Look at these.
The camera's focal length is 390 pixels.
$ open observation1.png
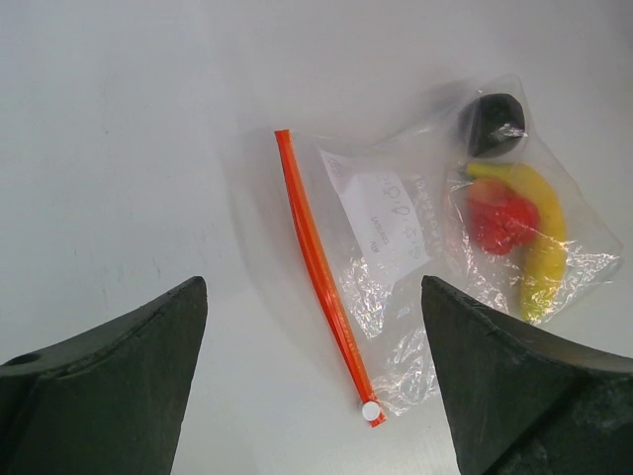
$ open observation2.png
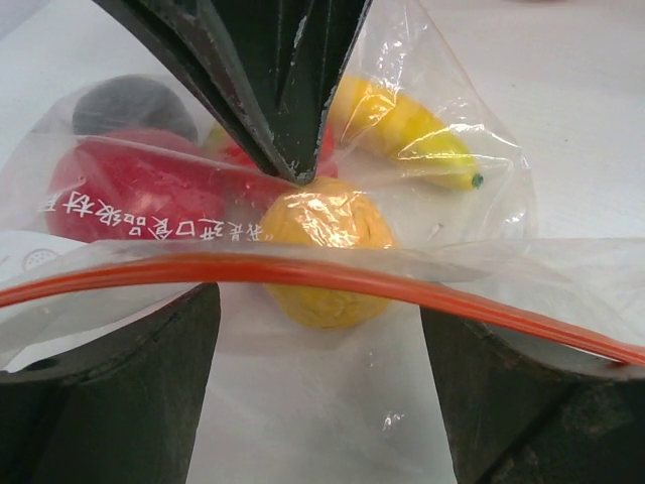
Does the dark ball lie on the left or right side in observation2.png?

Left.

